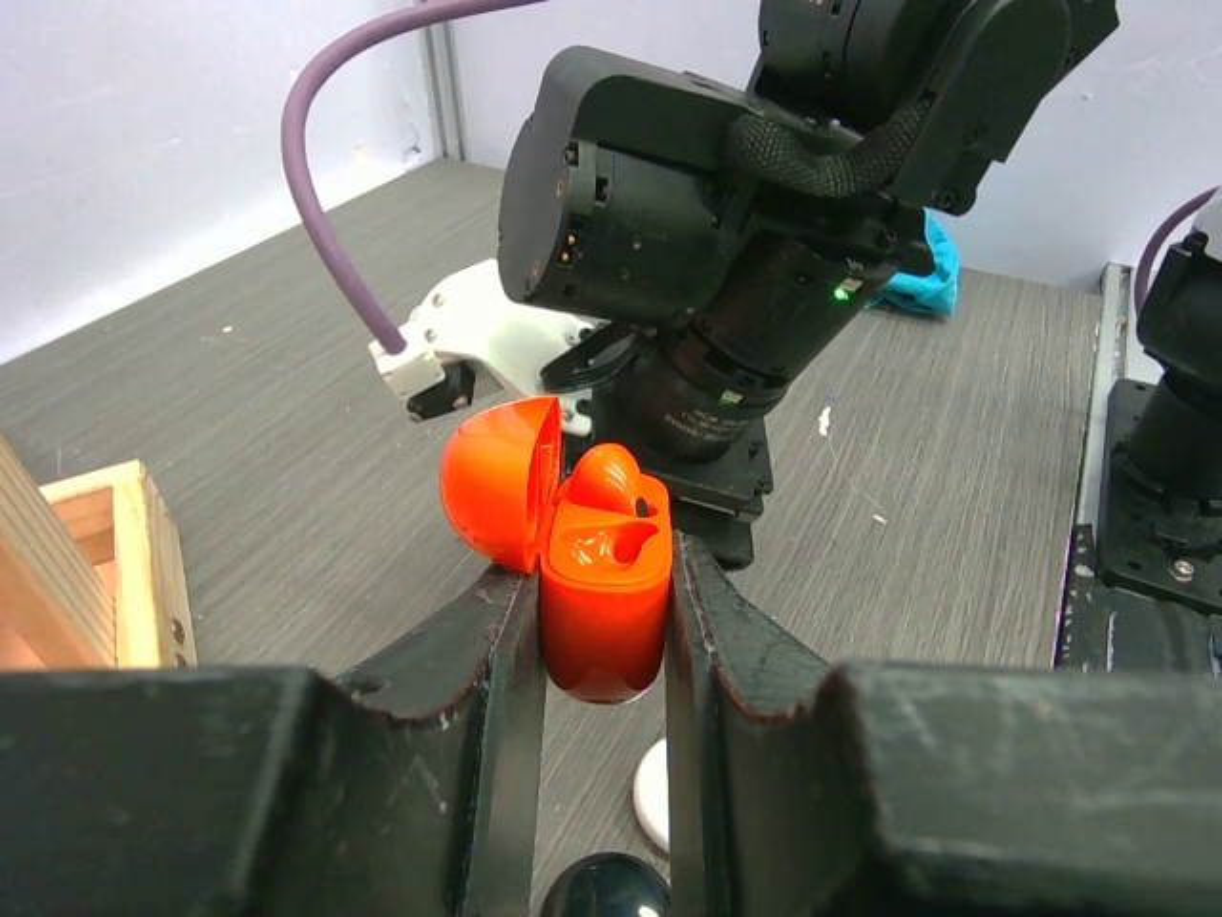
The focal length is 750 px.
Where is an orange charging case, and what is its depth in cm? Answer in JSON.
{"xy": [592, 533], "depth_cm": 12.0}
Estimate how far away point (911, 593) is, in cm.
37.8
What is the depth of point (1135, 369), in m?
0.531
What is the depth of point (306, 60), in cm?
72.2
